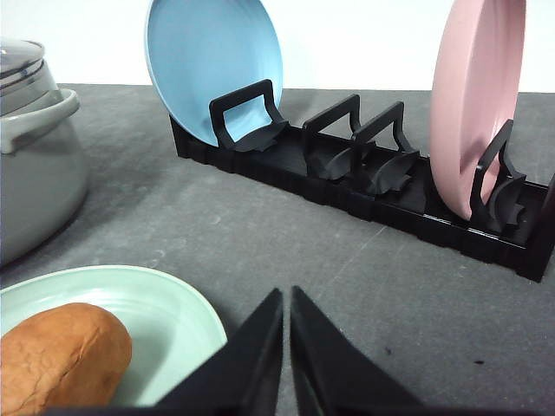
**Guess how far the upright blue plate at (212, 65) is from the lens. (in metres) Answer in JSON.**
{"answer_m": 0.475}

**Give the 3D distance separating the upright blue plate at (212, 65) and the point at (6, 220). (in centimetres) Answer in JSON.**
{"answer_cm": 28.3}

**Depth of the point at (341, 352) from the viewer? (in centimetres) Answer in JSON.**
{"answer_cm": 8.5}

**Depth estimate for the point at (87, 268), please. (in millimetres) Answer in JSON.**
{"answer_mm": 283}

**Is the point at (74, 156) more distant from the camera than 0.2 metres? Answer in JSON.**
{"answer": true}

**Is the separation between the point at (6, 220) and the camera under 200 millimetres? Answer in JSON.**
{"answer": false}

